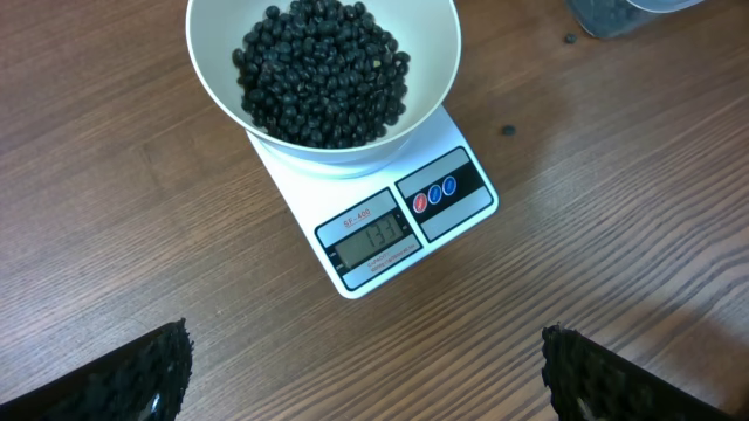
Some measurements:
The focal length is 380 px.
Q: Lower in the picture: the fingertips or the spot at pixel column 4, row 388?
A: The spot at pixel column 4, row 388
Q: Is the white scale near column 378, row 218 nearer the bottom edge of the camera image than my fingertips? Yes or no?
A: No
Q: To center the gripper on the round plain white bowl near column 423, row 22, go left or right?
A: Right
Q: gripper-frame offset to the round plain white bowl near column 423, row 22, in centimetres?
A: Right 3.5 centimetres, up 7.4 centimetres, forward 23.6 centimetres
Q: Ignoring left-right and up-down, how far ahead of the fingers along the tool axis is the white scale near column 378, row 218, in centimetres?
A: About 19.2 centimetres
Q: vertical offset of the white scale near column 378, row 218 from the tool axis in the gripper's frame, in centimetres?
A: Down 6.2 centimetres
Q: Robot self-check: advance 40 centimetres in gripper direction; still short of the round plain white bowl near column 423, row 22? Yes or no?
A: No
